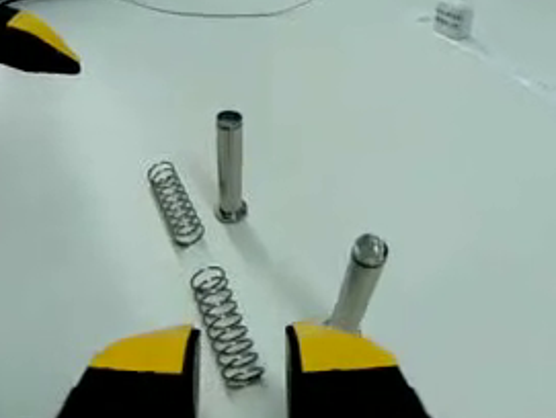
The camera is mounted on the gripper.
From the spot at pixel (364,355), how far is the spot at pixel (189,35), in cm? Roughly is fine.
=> Roughly 36 cm in a straight line.
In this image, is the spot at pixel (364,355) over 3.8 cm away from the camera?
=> Yes
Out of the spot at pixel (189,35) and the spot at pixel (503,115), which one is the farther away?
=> It's the spot at pixel (189,35).
